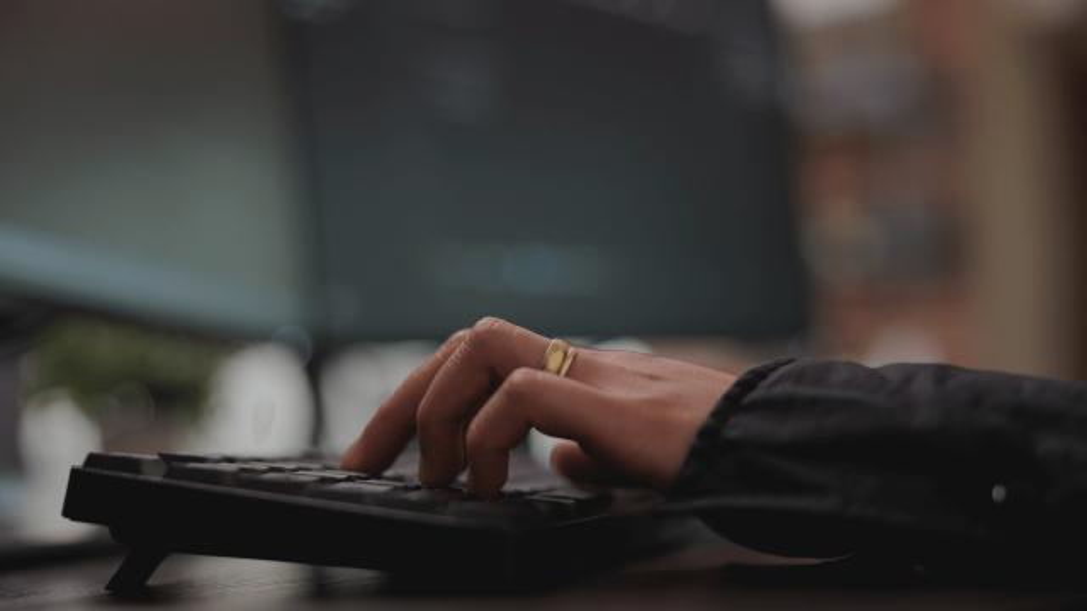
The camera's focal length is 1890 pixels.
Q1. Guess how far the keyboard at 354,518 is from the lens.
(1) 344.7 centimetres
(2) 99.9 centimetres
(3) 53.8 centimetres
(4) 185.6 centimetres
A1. 3

